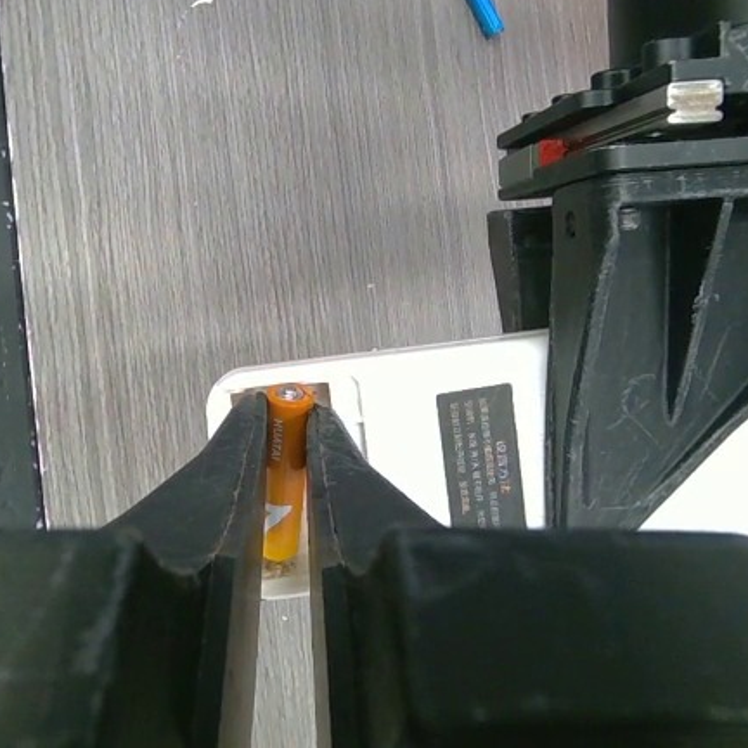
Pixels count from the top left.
Robot, how far are your fingertips from the small orange cylindrical battery at 284,497?
=> 1.8 cm
Please say if the single blue battery at 480,0 is on the left or right of the tool.
=> right
Along the approach direction, how far is the single blue battery at 480,0 past the fingertips?
=> 31.4 cm
The white rectangular remote control: nearer than 1 cm to the end effector's fingertips? (Y/N)
=> N
